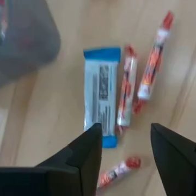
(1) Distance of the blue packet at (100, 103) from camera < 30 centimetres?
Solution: yes
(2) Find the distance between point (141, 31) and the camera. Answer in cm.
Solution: I'd estimate 15.9 centimetres.
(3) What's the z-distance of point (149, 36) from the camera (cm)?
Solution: About 15.8 centimetres.
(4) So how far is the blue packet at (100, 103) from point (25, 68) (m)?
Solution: About 0.086 metres, straight-line.
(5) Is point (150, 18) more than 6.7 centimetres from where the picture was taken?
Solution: yes
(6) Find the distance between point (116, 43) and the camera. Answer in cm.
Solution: 16.5 centimetres.
